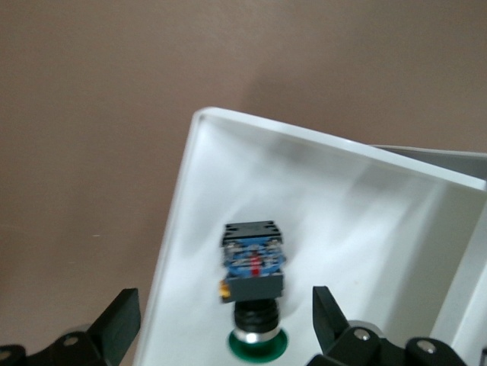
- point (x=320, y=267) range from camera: 21 centimeters
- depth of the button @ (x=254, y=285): 16 centimeters
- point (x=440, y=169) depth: 13 centimeters
